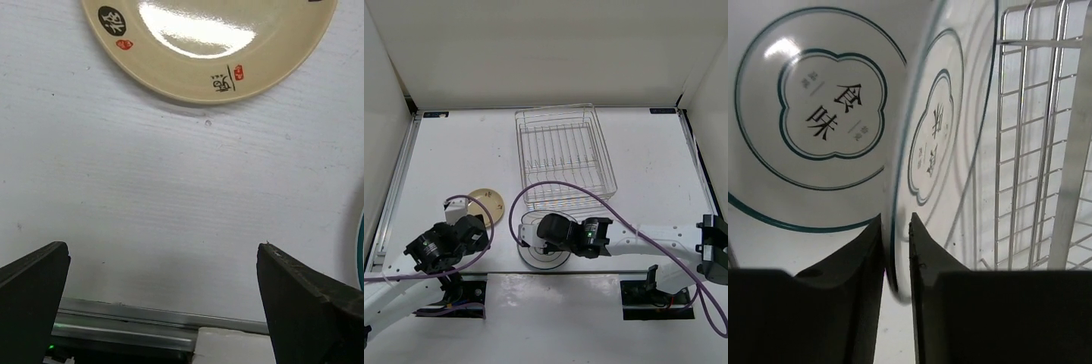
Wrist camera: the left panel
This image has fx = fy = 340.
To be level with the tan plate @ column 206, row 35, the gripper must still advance 13.2 cm.
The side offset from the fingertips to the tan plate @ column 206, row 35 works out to 2.4 cm to the right.
